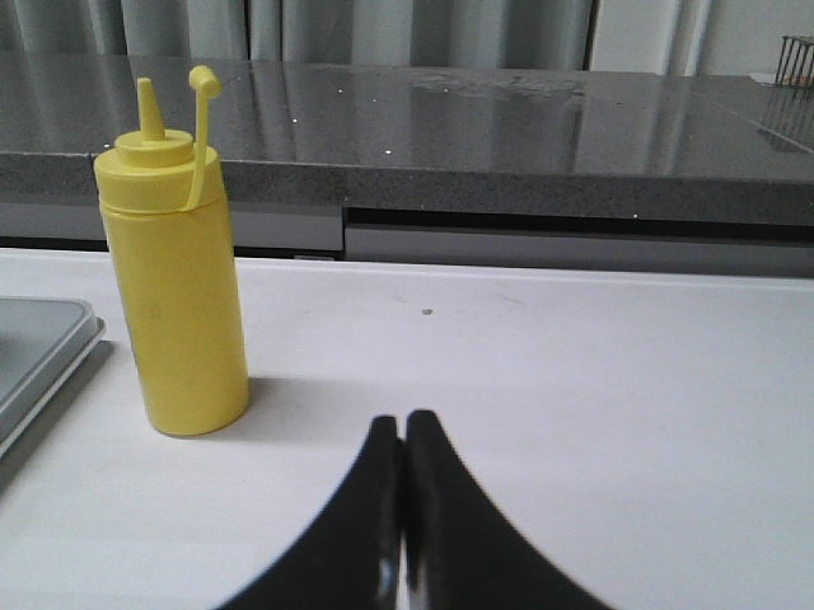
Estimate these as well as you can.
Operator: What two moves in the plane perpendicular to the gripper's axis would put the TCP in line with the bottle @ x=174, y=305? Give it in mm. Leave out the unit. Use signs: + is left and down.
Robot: [124, 53]
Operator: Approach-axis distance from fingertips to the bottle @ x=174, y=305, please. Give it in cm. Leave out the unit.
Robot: 20.8
